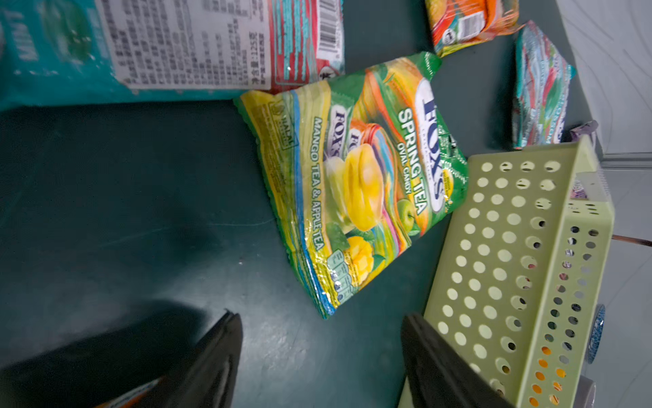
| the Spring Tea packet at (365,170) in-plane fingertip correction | 2.6 centimetres right / 3.8 centimetres up |
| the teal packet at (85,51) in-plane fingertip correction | 7.8 centimetres left / 9.4 centimetres up |
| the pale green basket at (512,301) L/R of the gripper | right |
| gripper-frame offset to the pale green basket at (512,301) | 14.2 centimetres right / 5.3 centimetres down / 5.7 centimetres forward |
